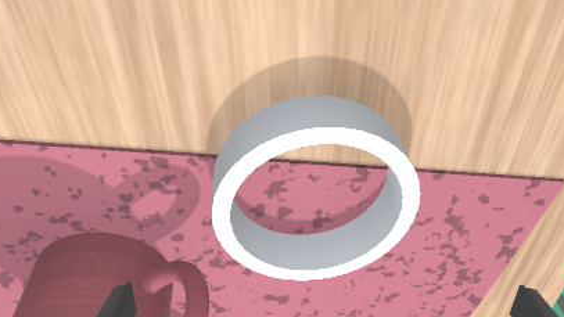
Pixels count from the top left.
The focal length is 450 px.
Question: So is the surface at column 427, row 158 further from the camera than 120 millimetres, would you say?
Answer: Yep

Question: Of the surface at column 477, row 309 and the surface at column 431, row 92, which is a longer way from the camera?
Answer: The surface at column 477, row 309

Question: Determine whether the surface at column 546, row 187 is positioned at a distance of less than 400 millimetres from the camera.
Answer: Yep

